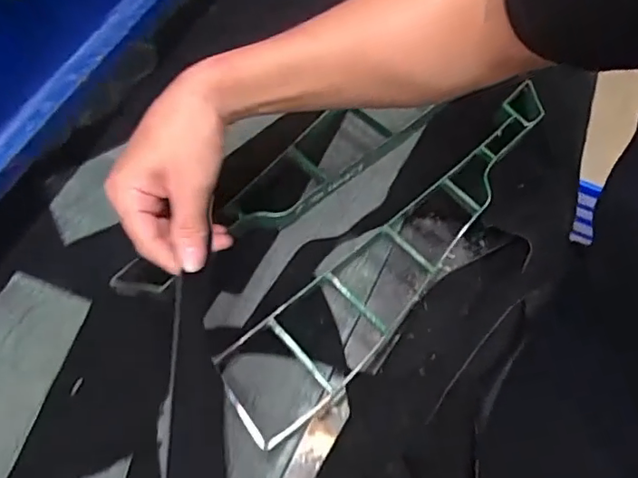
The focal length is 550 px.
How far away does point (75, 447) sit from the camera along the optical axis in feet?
1.538

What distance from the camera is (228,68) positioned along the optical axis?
0.387 meters

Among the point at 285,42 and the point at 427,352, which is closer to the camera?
the point at 285,42

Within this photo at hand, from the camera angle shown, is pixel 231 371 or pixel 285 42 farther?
pixel 231 371

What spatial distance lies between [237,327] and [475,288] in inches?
9.16

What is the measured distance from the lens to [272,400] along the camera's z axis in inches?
19.76

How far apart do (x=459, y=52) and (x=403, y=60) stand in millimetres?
44

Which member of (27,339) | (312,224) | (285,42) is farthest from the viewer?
(312,224)

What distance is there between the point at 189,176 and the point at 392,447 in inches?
11.75

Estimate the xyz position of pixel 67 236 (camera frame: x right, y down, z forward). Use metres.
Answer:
(-0.252, -0.002, 0.550)

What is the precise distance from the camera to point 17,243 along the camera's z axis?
553 millimetres

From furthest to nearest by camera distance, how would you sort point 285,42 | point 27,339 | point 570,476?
point 27,339, point 285,42, point 570,476

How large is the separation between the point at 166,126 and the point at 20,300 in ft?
0.888

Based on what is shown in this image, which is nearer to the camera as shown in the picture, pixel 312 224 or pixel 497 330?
pixel 497 330

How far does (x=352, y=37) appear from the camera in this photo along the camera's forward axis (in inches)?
15.94

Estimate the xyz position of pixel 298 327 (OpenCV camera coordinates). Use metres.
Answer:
(-0.020, 0.085, 0.530)

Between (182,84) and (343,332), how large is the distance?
279 millimetres

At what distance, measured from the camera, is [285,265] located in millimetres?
554

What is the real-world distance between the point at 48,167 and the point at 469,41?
44.7 centimetres

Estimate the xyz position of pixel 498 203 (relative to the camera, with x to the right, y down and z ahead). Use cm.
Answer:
(18.8, -3.7, 57.3)

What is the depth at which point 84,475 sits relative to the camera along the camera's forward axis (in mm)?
460

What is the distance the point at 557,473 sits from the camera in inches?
11.61

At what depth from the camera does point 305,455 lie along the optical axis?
0.499 meters
